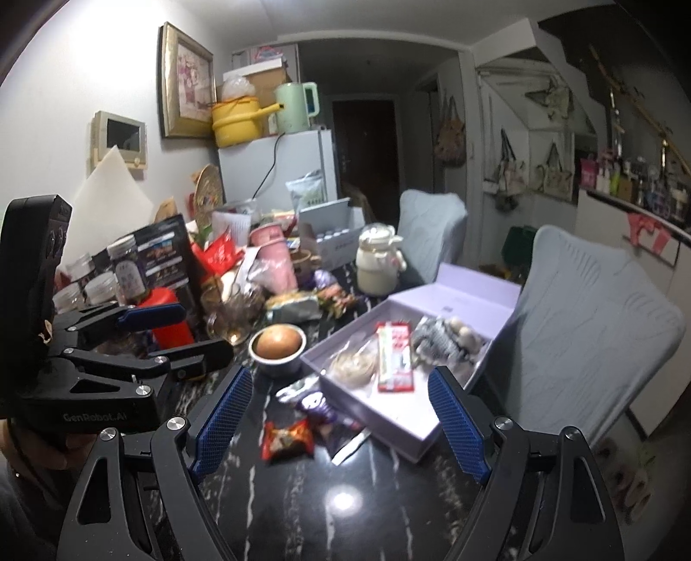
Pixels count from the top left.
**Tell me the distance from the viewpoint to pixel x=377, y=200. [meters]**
Close to 3.813 meters.

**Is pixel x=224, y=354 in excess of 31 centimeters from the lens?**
no

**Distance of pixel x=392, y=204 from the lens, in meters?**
Pixel x=392, y=204 sits about 3.858 meters away.

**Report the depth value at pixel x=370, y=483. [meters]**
That's 0.260 meters.

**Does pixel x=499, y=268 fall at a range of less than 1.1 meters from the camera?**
no

